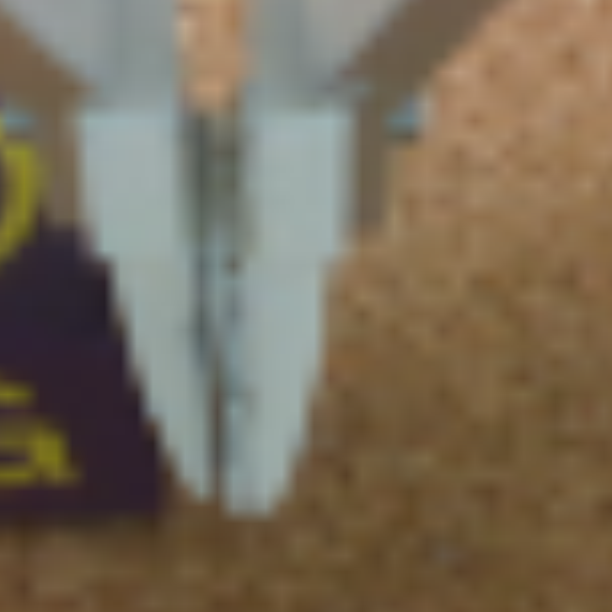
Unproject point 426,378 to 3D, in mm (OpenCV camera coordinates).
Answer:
(14, 9, 203)

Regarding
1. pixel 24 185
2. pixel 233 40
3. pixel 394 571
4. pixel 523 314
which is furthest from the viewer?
pixel 233 40

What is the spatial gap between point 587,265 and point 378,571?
5.2 cm

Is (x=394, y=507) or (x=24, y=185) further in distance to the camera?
(x=394, y=507)

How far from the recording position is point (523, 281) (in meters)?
0.213

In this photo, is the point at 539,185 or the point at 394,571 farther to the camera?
the point at 539,185

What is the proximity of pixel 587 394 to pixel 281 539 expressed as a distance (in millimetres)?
42

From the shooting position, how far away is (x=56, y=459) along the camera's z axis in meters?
0.170

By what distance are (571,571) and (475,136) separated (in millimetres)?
63

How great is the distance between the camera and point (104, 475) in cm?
17.3

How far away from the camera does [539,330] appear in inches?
8.21

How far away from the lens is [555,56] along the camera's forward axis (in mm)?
235

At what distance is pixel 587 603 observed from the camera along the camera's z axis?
0.188 meters

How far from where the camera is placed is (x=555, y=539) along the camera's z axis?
192 mm

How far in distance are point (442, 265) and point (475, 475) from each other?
0.030m

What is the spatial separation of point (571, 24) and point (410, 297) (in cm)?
5.3

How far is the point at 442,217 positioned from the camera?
0.217m

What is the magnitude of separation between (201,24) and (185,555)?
0.267 ft

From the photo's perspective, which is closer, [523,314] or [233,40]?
[523,314]

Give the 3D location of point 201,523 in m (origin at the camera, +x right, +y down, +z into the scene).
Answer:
(-0.012, 0.025, 0.190)

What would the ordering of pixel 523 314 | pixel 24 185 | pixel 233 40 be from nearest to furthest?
pixel 24 185 → pixel 523 314 → pixel 233 40

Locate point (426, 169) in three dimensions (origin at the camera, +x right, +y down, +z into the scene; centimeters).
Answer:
(1.6, -1.8, 22.1)

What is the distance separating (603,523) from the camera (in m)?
0.194
